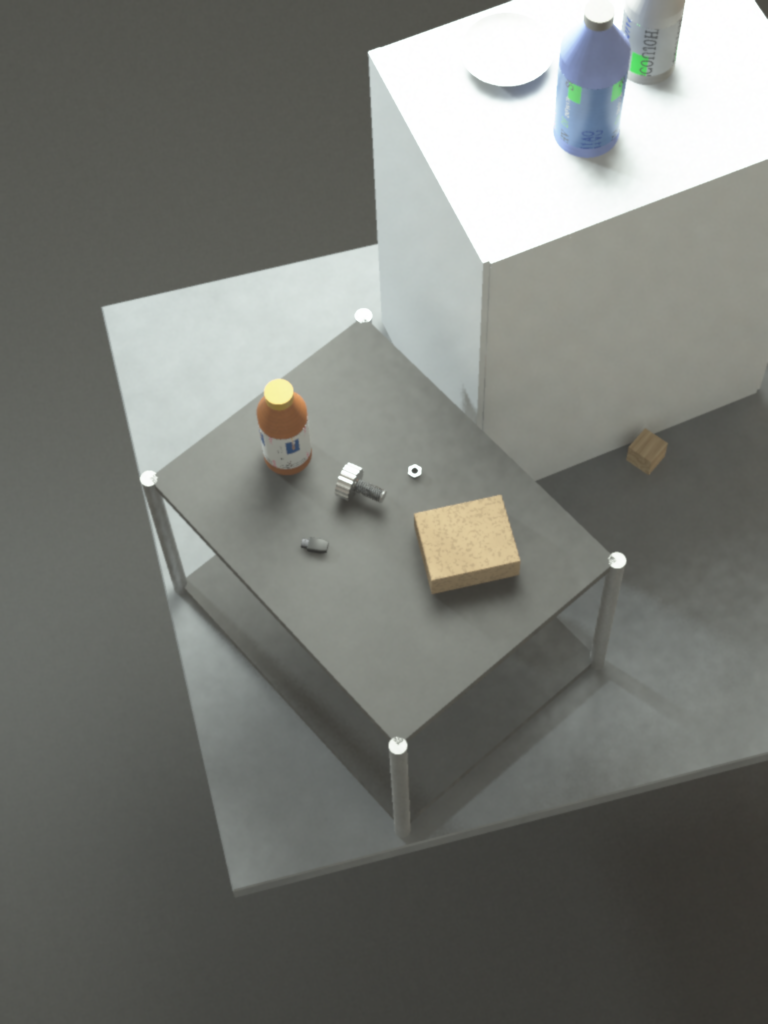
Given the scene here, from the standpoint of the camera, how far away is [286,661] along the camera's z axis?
2.297 meters

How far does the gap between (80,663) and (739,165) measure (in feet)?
5.711

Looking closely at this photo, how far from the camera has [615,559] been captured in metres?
2.038

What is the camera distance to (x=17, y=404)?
3.553 metres

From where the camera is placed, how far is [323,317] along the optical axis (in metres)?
2.528

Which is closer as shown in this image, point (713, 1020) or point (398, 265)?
point (398, 265)

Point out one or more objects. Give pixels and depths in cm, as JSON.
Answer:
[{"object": "block", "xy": [646, 451], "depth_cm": 238.9}, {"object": "box", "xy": [466, 544], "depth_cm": 201.1}]

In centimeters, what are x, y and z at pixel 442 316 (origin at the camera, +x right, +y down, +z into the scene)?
(6.7, -22.3, 217.7)

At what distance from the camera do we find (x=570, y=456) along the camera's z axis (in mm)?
2394

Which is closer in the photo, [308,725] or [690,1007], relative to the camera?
[308,725]

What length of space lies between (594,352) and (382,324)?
16.77 inches

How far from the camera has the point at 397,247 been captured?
7.428ft

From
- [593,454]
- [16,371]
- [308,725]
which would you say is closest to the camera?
[308,725]

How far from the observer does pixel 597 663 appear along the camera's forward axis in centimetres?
228.0

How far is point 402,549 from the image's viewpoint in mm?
2050

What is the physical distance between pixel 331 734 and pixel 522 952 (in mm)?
981

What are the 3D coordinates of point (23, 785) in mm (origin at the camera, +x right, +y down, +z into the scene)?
(-609, 462, 3225)

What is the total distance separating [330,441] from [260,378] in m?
0.405
